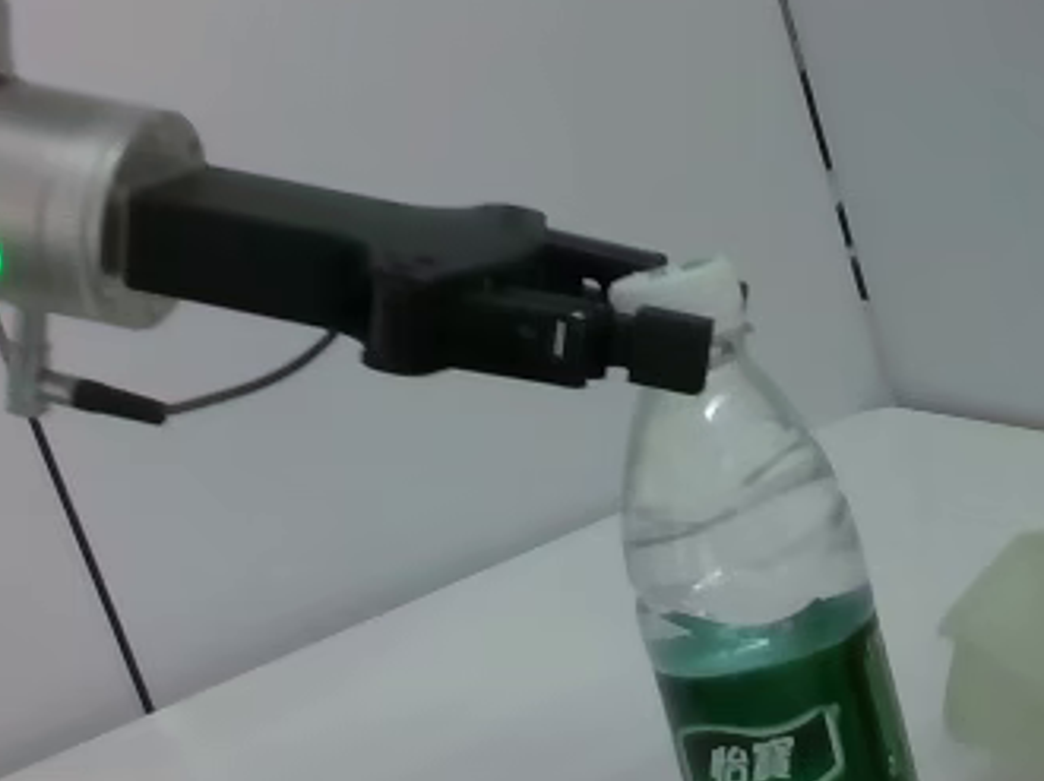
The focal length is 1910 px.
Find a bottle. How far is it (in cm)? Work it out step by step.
Location: (741, 539)
Edges: (649, 648), (871, 595)
Apparent size = √((871 - 649)² + (648 - 595)²) = 228 px
Actual size ≈ 5.8 cm
Distance from the camera = focal length × actual size / apparent size = 1910 × 5.8 / 228 = 48.6 cm
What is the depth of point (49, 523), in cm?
84.1
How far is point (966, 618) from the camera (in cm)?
56.5
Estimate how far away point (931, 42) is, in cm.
86.0
